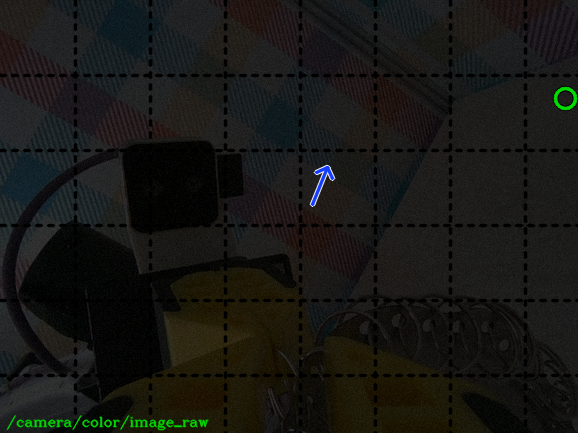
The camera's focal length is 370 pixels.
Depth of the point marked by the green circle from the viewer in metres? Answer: 0.517
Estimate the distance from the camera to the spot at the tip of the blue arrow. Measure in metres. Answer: 0.814
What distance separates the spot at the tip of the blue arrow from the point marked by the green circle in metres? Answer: 0.430
